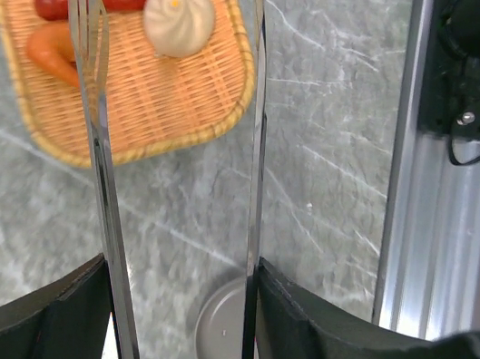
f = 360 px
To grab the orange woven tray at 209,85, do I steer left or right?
right
